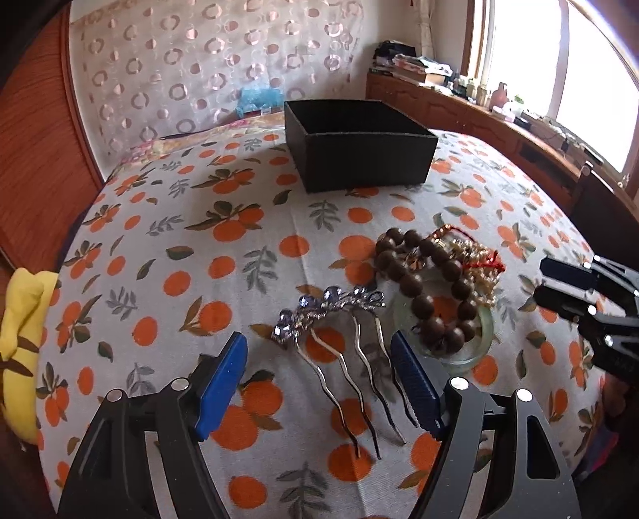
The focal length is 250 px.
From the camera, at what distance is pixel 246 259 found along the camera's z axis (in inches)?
6.45

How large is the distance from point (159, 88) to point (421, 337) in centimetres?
216.4

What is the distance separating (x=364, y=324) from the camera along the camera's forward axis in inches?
5.37

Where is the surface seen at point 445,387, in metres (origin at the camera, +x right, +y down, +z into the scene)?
(0.043, 0.040, 0.069)

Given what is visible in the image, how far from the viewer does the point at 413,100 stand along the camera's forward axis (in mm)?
1371

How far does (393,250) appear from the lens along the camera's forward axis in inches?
6.12

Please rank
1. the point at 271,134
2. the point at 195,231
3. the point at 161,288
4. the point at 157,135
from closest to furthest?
the point at 161,288 < the point at 195,231 < the point at 271,134 < the point at 157,135

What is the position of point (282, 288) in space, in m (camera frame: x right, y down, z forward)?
(-0.022, 0.011, 0.150)

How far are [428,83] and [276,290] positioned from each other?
188.2 centimetres

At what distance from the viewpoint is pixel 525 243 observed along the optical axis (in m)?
0.187

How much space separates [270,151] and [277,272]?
0.182 metres

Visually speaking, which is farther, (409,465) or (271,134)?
(271,134)

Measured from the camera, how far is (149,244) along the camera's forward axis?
17.1 cm

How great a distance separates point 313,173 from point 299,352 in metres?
0.142

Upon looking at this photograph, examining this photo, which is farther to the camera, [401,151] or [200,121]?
[200,121]

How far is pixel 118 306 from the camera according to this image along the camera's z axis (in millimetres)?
134

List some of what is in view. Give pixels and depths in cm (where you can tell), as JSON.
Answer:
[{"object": "pale jade bangle", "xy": [477, 353]}, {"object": "cluttered wooden cabinet", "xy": [479, 116], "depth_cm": 95.8}, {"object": "brown bead bracelet", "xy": [431, 292]}, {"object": "orange-print cloth", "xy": [240, 240], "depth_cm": 17.5}, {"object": "red cord", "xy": [489, 263]}, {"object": "open black box", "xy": [360, 144], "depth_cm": 17.9}]

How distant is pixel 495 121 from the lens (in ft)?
2.895
